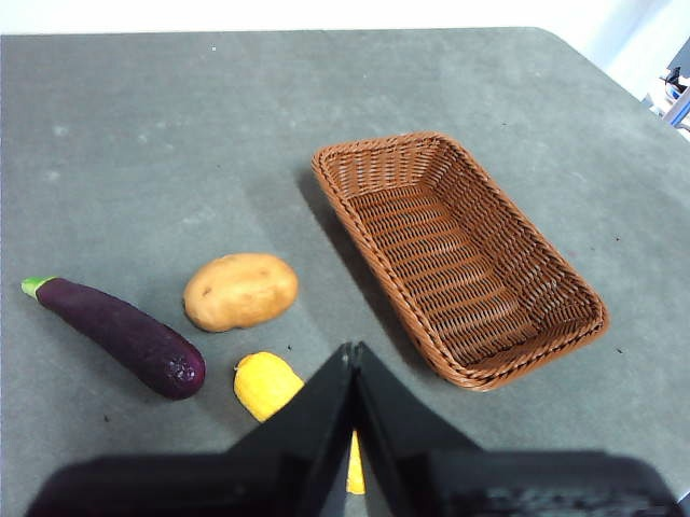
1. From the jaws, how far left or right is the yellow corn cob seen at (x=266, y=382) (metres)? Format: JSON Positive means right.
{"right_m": -0.064}
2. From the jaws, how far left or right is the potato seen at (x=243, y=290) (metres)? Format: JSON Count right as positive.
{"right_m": -0.089}
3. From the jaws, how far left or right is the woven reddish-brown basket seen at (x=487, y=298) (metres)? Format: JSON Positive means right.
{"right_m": 0.140}
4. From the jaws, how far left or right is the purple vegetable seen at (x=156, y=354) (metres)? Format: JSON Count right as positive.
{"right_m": -0.143}
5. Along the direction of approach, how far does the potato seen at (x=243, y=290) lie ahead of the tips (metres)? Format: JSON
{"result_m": 0.247}
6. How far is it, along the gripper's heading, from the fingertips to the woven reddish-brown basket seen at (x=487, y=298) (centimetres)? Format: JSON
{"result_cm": 34.8}
